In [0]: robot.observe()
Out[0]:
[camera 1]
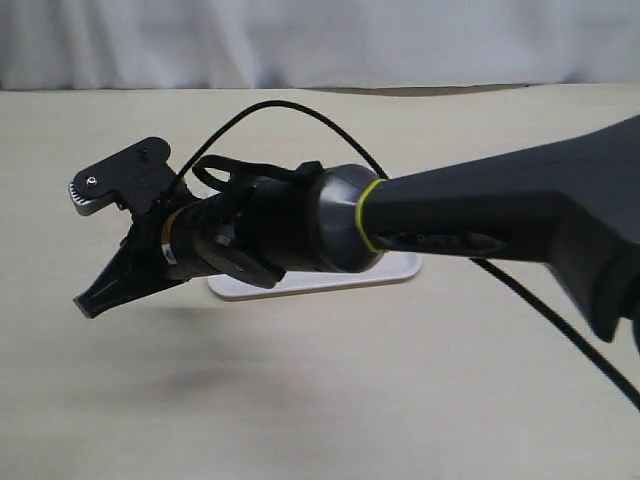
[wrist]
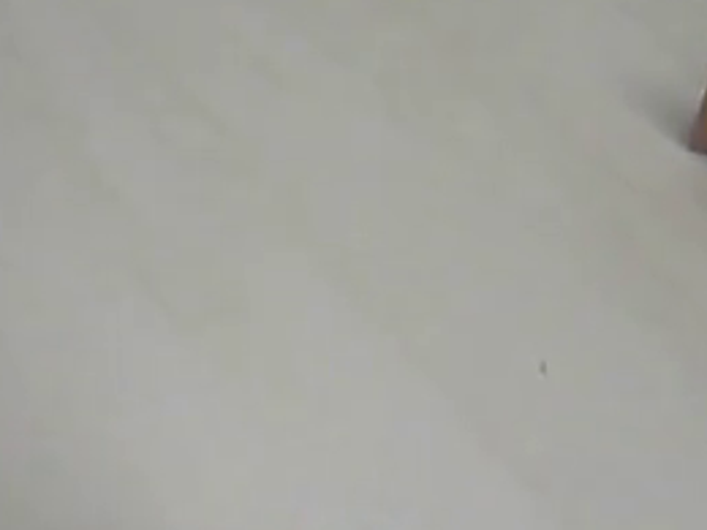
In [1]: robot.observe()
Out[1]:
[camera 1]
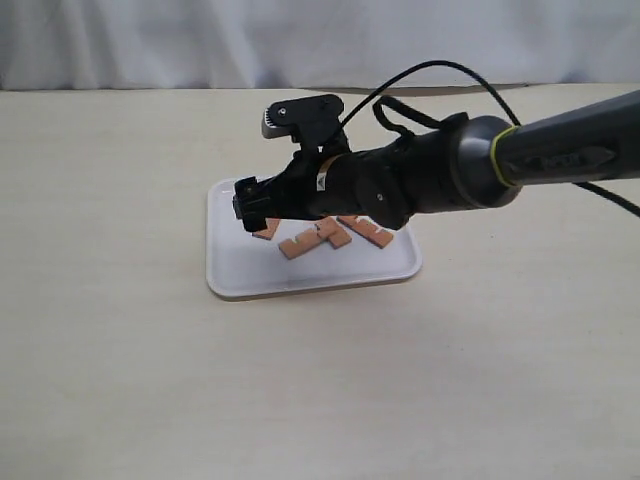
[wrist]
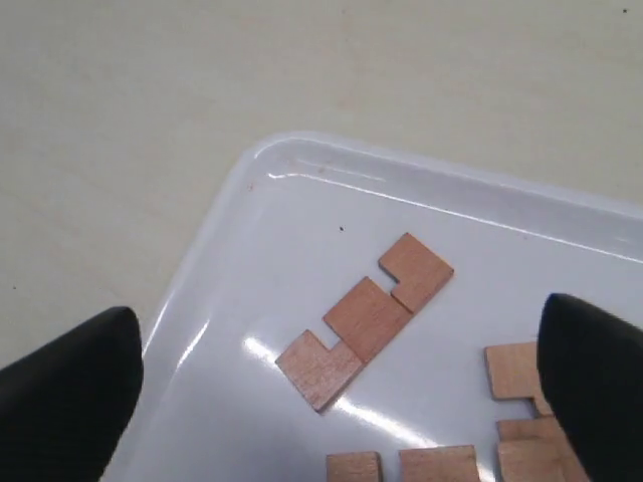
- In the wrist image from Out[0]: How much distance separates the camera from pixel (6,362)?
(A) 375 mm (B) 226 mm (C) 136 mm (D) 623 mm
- (B) 226 mm
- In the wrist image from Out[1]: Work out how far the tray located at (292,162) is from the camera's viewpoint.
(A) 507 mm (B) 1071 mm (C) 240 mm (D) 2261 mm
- (C) 240 mm
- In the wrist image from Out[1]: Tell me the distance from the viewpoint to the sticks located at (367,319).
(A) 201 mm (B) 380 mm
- (A) 201 mm
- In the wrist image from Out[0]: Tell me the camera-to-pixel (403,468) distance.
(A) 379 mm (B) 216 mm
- (B) 216 mm
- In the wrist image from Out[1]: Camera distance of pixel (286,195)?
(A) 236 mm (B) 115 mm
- (A) 236 mm
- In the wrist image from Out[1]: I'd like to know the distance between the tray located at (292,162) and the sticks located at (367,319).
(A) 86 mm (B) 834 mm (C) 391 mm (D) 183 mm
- (A) 86 mm
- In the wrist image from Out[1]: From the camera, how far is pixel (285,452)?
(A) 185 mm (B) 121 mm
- (A) 185 mm
